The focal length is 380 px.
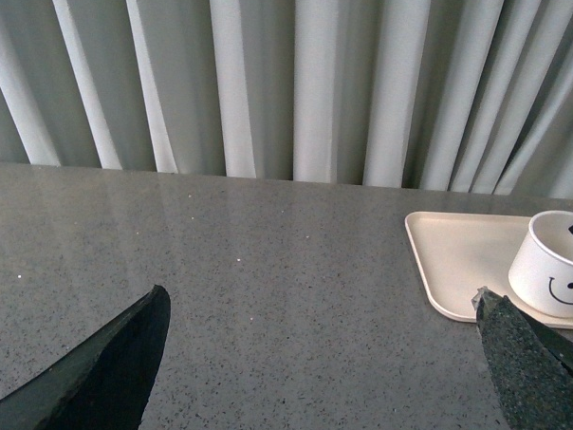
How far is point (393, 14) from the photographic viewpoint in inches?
21.19

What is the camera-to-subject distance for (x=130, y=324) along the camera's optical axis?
0.264 ft

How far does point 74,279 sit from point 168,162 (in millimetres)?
312

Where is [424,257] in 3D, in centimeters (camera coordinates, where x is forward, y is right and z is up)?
(50.9, 18.6, -5.8)

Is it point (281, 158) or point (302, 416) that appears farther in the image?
point (281, 158)

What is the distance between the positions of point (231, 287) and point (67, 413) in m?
0.396

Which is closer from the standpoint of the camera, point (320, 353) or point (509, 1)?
point (320, 353)

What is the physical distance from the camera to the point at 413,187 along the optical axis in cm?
72.7

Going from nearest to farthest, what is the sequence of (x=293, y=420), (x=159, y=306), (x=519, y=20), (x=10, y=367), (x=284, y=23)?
1. (x=159, y=306)
2. (x=293, y=420)
3. (x=10, y=367)
4. (x=519, y=20)
5. (x=284, y=23)

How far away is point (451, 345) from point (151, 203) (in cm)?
49.4

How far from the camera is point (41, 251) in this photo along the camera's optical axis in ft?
1.685

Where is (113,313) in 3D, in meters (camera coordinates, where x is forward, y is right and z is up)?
(0.411, -0.190, -0.108)

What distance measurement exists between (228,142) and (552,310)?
0.538 m

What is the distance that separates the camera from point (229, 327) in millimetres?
397

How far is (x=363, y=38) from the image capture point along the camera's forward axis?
587 millimetres

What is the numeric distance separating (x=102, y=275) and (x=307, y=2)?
0.460 meters

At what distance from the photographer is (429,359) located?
365 mm

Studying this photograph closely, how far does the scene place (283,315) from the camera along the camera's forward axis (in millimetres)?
412

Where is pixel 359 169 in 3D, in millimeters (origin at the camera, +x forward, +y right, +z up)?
(718, 137, 86)

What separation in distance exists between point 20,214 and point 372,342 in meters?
0.574

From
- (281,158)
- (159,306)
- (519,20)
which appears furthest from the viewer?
(281,158)

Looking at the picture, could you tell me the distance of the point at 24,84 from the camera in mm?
661

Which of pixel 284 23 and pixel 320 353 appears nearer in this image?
pixel 320 353
